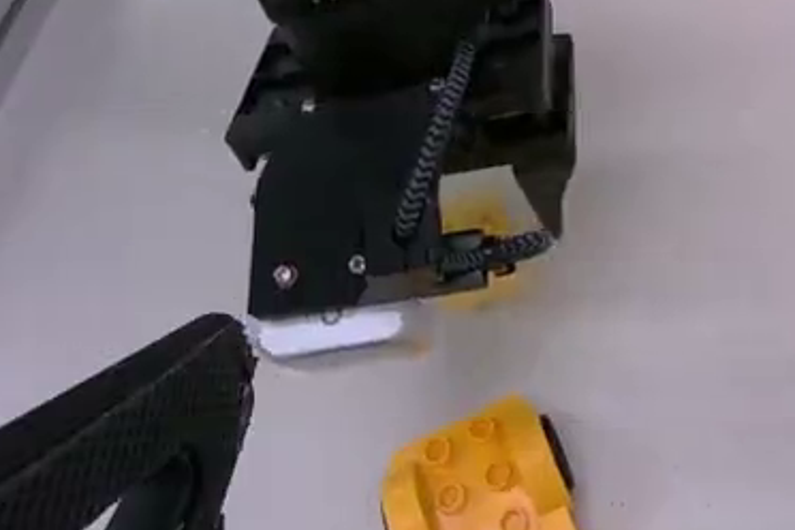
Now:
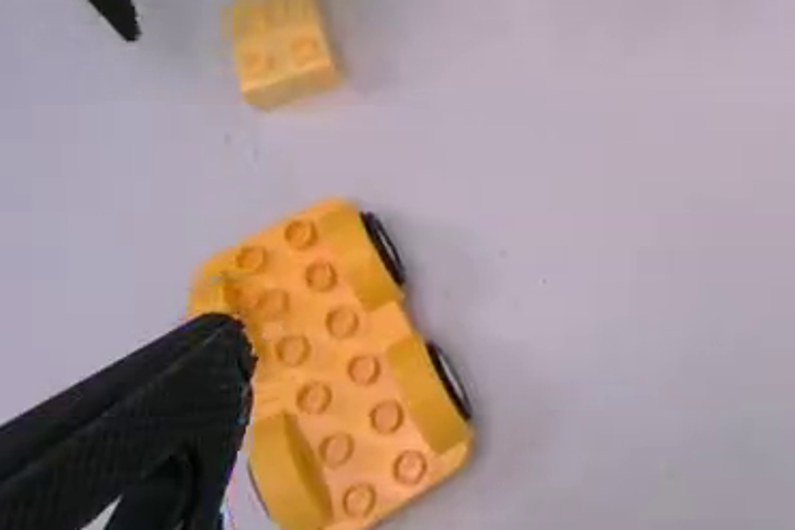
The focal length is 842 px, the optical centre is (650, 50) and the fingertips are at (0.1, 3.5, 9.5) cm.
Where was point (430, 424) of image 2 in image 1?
out of view
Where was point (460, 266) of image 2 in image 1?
[626, 476]
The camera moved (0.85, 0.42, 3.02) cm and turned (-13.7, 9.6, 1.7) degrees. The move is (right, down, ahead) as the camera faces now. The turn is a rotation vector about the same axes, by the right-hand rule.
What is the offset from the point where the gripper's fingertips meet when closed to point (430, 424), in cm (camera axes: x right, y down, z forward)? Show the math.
Match in image 1: out of view, so can't triangulate
Depth by eye: about 24.6 cm
Right of the camera = (x - centre x) * depth / focal length = (430 - 650) * 24.6 / 842 = -6.4 cm
Down from the camera = (y - centre y) * depth / focal length = (424 - 50) * 24.6 / 842 = 10.9 cm
Offset = (right, down, depth) - fingertips = (-6.4, 10.9, 24.6) - (0.1, 3.5, 9.5) = (-6.5, 7.4, 15.1) cm
Between the fingers? no
